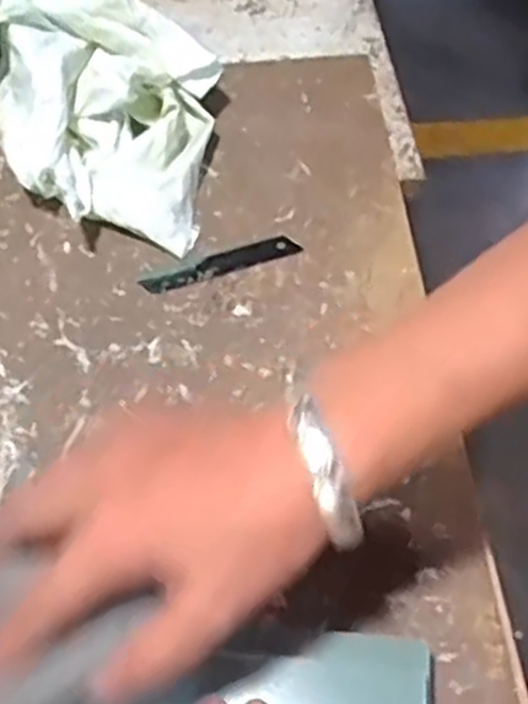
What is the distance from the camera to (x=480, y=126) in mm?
1798

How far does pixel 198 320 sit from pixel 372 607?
19.3 cm

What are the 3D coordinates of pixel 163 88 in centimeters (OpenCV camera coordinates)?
(-6.6, -17.4, 56.9)

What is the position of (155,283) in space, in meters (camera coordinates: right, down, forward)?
(-0.066, -0.042, 0.529)

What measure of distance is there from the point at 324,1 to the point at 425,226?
119.1cm

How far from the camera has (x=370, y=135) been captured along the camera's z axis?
599 millimetres

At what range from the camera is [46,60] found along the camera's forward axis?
0.536 m

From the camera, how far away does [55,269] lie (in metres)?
0.537

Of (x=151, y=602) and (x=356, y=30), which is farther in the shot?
(x=356, y=30)

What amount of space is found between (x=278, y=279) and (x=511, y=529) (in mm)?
956

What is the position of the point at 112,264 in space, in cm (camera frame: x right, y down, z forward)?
(-9.4, -5.5, 54.0)

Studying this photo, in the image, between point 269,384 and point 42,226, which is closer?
point 269,384

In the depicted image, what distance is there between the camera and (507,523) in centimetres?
134.2

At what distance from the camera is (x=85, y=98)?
56.0cm

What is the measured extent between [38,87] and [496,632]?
15.99 inches

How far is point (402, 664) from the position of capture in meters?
0.373

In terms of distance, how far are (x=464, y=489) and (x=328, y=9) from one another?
0.441 m

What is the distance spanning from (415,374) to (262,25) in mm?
487

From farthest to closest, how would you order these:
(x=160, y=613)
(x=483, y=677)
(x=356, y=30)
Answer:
(x=356, y=30) → (x=483, y=677) → (x=160, y=613)

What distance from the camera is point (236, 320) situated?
510mm

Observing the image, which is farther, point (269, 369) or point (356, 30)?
point (356, 30)

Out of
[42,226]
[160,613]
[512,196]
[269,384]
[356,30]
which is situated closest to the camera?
[160,613]

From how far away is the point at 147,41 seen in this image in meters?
0.558
